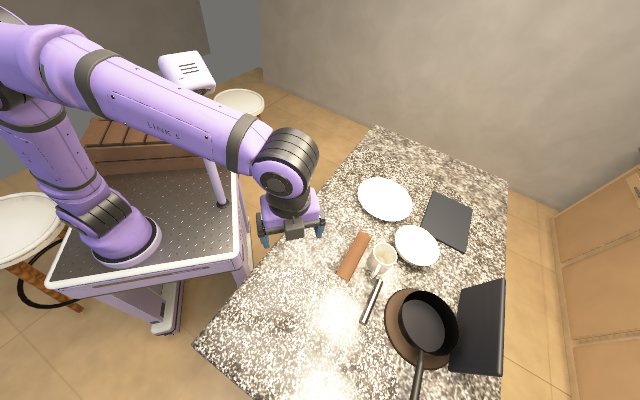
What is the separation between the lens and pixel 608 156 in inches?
83.65

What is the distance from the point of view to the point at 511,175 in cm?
264.8

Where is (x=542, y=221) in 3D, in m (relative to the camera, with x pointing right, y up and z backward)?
(2.415, -0.233, -2.494)

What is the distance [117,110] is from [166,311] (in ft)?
4.832

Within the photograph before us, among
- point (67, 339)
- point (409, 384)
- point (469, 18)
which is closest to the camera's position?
point (409, 384)

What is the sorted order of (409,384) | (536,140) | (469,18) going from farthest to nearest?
(536,140) > (469,18) > (409,384)

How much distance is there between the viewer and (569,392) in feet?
5.021

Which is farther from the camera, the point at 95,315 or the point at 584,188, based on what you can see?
the point at 584,188

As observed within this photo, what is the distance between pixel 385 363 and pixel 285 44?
351.5cm

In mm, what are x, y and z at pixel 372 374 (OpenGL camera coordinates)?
(151, -502, -662)

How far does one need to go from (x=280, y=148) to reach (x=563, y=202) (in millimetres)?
3575

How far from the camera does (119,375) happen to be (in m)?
1.297

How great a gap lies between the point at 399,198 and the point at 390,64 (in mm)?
2127

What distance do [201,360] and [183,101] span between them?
1652 mm

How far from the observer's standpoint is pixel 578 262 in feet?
6.296

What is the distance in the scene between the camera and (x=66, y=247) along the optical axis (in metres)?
0.778

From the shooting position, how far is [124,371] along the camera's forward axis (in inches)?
51.57

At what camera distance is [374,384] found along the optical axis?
0.648 m

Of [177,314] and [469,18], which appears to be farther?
[469,18]

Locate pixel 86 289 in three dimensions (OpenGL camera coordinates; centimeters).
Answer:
(-77.2, -29.6, -75.9)

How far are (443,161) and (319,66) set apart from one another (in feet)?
7.706

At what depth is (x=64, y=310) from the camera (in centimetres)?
145.0

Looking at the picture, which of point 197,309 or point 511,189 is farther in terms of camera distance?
point 511,189
